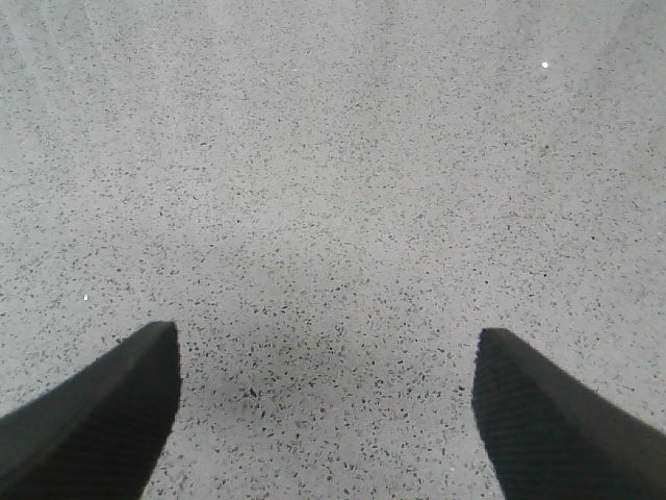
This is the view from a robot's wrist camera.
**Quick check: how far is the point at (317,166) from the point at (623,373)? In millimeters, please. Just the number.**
242

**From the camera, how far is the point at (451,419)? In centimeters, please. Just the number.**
28.7

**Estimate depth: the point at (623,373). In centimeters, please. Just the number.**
30.9

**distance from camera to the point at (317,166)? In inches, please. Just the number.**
15.3

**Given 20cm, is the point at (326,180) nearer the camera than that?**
No

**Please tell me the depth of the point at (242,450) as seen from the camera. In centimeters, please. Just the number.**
27.3

